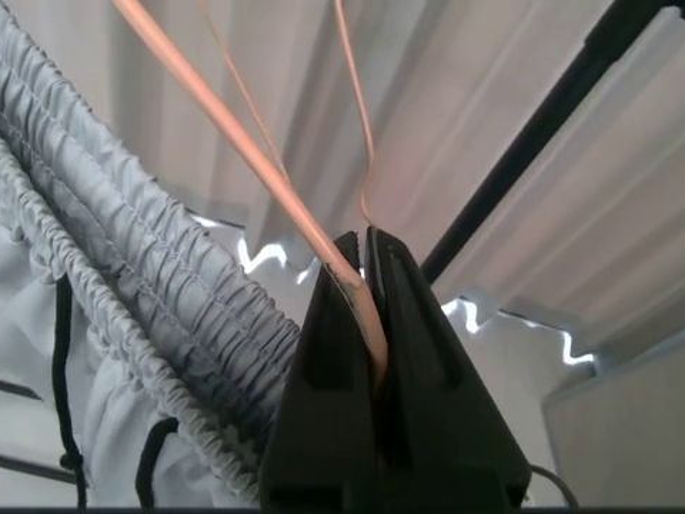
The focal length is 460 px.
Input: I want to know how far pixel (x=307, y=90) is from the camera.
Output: Approximately 107.2 cm.
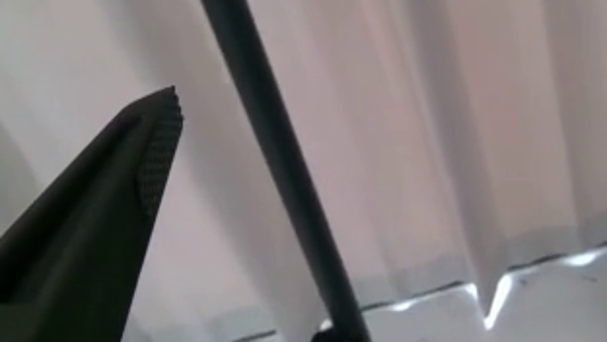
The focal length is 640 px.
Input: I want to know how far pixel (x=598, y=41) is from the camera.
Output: Approximately 105.2 cm.
